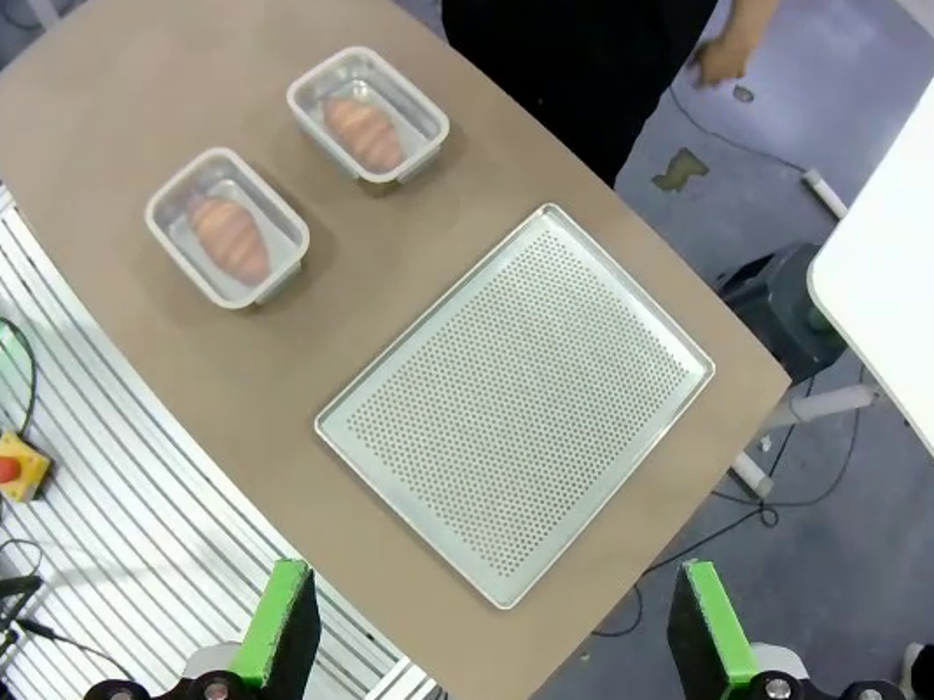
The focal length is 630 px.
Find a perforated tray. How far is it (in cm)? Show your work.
Location: (501, 420)
Edge pixels: (407, 520), (639, 287)
Size in the image = sqrt((639 - 407)^2 + (520 - 287)^2) = 329 px
True size ≈ 40.5 cm
Distance = focal length * true size / size in the image = 630 * 40.5 / 329 = 77.6 cm
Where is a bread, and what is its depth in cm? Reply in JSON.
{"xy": [361, 126], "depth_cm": 72.0}
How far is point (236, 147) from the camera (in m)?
0.733
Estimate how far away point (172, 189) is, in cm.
65.5
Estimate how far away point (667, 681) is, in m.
1.606
